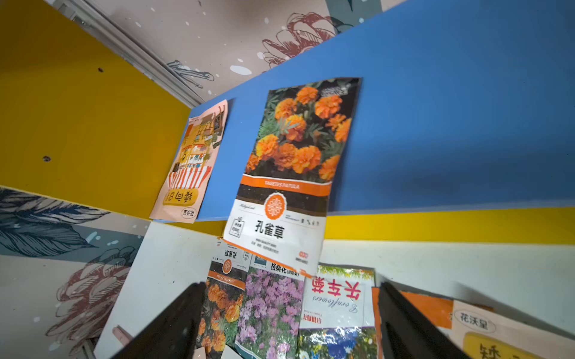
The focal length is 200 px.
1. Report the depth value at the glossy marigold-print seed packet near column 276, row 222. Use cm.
18.1
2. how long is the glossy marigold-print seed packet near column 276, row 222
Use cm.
17.2
